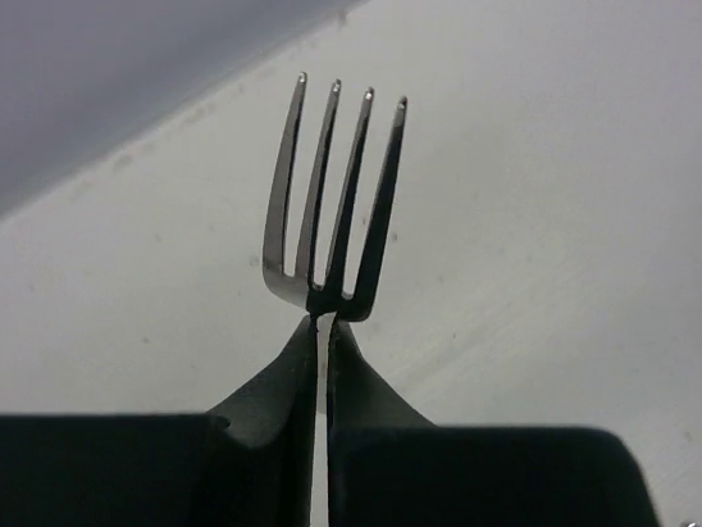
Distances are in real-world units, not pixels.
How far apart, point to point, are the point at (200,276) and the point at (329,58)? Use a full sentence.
As the crow flies, the point at (200,276) to the point at (329,58) is 0.210m.
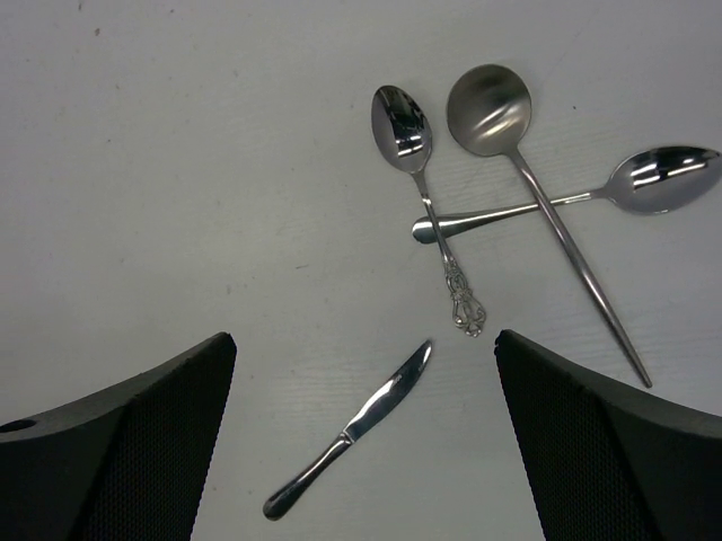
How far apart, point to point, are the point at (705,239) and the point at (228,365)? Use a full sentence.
As the crow flies, the point at (705,239) to the point at (228,365) is 0.261m.
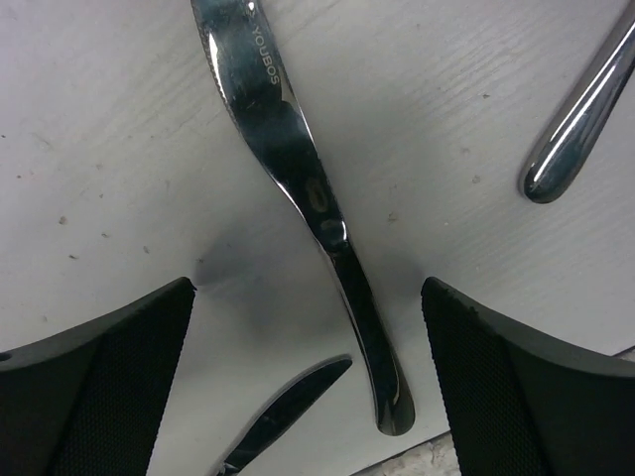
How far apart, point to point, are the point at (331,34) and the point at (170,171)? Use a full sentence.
As the crow flies, the point at (331,34) to the point at (170,171) is 0.070m.
